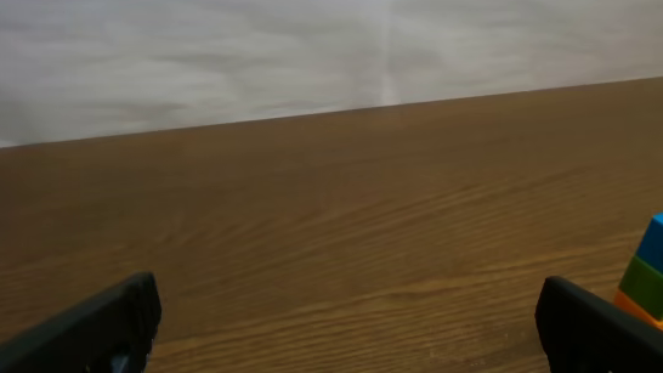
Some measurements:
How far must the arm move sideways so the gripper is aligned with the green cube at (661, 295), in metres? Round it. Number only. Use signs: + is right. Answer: +0.19
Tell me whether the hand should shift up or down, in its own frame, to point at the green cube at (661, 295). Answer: down
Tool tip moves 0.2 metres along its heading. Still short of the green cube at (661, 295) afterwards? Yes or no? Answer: No.
